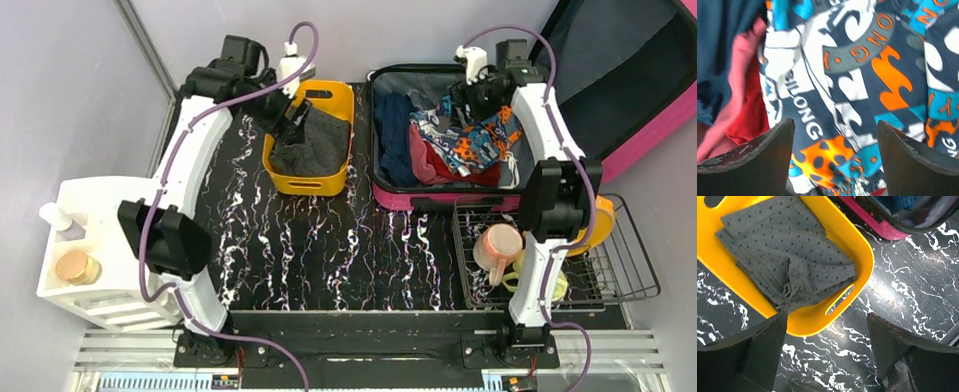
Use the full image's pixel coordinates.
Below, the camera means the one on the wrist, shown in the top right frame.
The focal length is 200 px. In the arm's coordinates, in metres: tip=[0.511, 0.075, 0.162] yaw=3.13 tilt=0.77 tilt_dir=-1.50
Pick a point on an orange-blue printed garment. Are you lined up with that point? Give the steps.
Orange-blue printed garment: at (877, 76)
Going straight down, the gripper lands at: (839, 113)
Error right in the picture ≈ 0.040 m
Error up in the picture ≈ 0.035 m
Picture right, in the arm's axes = (cos(yaw), sin(yaw)) = (cos(3.13), sin(3.13)) = (-1.000, 0.012)
Picture up, in the arm's axes = (-sin(yaw), cos(yaw)) = (-0.012, -1.000)
Move = error right × picture right + error up × picture up = 0.040 × (-1.000, 0.012) + 0.035 × (-0.012, -1.000) = (-0.040, -0.035) m
Goal = tip + move = (0.511, 0.075) + (-0.040, -0.035) = (0.471, 0.040) m
Length of the move = √((-0.040)² + (-0.035)²) = 0.053 m
Lined up (within 0.02 m)? 0.053 ≥ 0.02, so no
